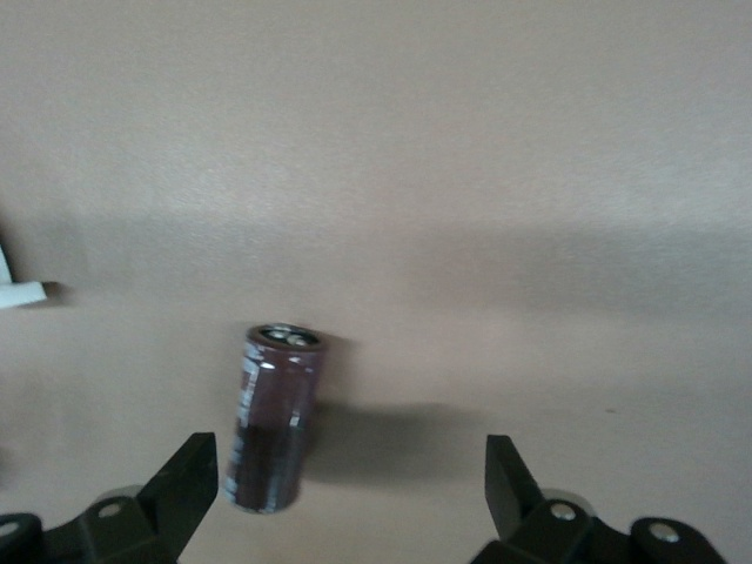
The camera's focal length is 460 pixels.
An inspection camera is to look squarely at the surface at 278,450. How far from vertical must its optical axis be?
30 deg

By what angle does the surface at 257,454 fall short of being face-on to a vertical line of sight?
9 deg

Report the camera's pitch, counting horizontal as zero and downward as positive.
81 deg

